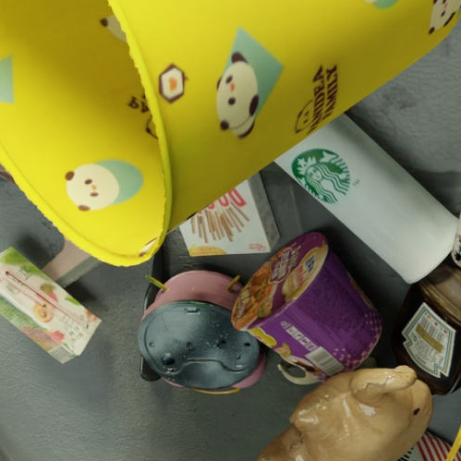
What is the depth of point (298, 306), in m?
0.705
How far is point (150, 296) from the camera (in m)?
0.845
